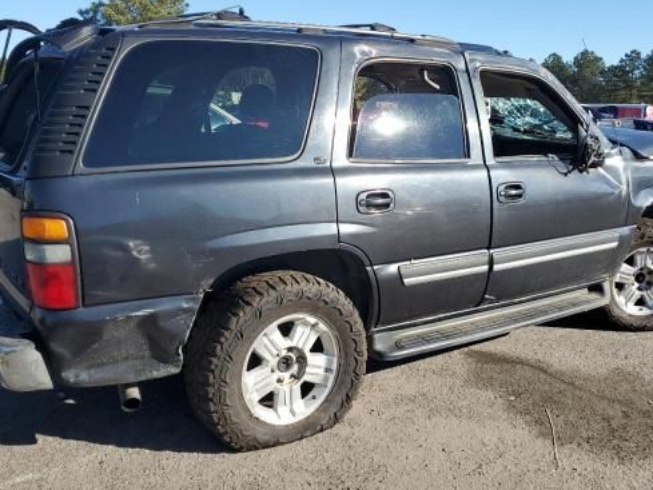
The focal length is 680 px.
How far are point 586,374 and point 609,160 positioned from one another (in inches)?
53.4

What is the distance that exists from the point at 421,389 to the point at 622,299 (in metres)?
1.85

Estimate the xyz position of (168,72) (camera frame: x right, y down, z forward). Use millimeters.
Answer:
(-685, -750, 2957)

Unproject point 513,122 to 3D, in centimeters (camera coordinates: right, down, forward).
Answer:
(134, -88, 483)

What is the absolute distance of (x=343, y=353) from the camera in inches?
129

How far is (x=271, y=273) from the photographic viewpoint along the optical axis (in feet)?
10.3

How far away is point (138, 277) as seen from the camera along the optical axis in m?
2.77

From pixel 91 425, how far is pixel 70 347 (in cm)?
90

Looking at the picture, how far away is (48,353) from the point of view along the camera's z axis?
2759mm

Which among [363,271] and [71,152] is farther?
[363,271]

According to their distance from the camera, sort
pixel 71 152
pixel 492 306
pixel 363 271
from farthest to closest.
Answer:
pixel 492 306
pixel 363 271
pixel 71 152

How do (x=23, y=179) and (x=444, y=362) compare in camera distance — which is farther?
(x=444, y=362)

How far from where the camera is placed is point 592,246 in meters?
4.23

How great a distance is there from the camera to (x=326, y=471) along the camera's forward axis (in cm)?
302

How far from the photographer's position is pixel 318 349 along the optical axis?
3305 mm

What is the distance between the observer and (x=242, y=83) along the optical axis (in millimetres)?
3193

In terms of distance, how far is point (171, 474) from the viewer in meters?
3.00

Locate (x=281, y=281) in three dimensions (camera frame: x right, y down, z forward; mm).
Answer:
(-206, 164, 3082)

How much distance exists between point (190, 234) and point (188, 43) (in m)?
0.86

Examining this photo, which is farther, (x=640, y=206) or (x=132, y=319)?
(x=640, y=206)

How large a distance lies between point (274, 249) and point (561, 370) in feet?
7.08

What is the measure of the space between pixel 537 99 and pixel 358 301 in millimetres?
1910

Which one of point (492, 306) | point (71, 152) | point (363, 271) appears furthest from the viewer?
point (492, 306)
